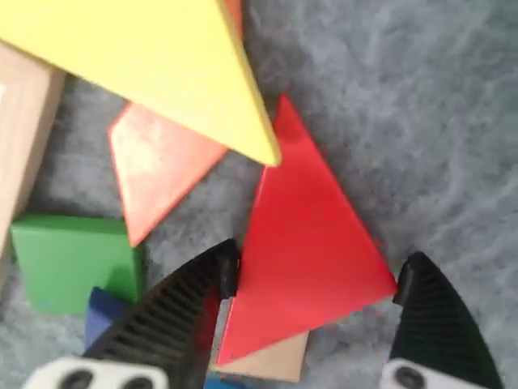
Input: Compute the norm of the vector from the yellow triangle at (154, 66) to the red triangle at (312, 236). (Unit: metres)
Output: roughly 0.062 metres
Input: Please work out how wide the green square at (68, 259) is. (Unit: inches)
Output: roughly 1.5 inches
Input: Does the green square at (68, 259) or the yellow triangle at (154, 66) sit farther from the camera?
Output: the green square
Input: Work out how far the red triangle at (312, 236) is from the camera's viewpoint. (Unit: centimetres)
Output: roughly 10.7 centimetres
